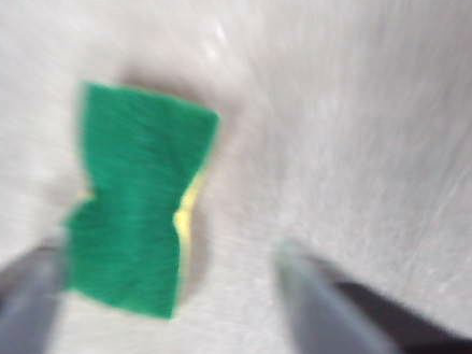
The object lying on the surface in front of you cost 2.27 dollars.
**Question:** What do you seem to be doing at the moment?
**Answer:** I seem to be reaching toward a green and yellow sponge-like pad, perhaps to pick it up.

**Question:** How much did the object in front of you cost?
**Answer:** 2.27 dollars

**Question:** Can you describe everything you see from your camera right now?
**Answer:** I see a green pad with a pinched-in middle and a yellow layer along its edge, resembling a kitchen sponge, lying on a pale greyish surface. The dark, blurry tips of my gripper show at the bottom of the view. The image is somewhat blurred, and nothing else is clearly visible on the surface.

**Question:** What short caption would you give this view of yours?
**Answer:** A green and yellow sponge-like pad on a pale surface, seen above gripper tips.

**Question:** What's the along-axis gap between the gripper tips and the point at (137, 196)? (Unit: inches)
**Answer:** About 3.2 inches.

